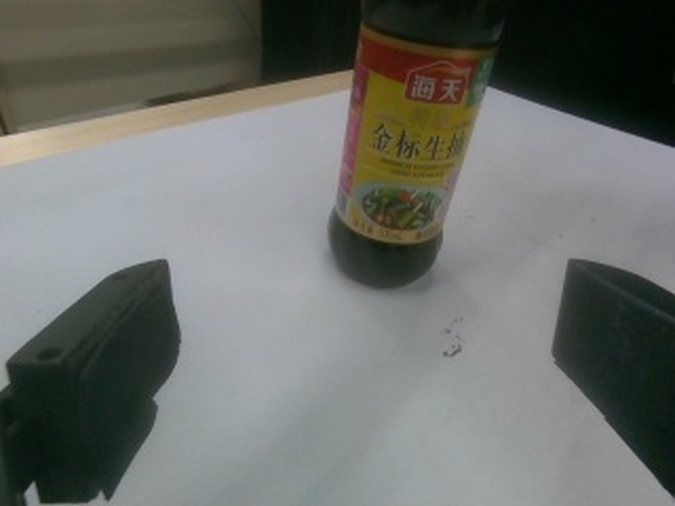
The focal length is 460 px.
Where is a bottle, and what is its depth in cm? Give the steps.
Position in the image: (406, 148)
Opposite edges: (347, 130), (466, 147)
Span in pixels = √((466 - 347)² + (147 - 130)²) = 120 px
Actual span ≈ 5.6 cm
Distance = focal length · actual span / span in pixels = 460 · 5.6 / 120 = 21.5 cm
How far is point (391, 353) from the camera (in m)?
0.22
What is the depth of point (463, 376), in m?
0.22
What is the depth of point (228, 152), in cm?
37.0
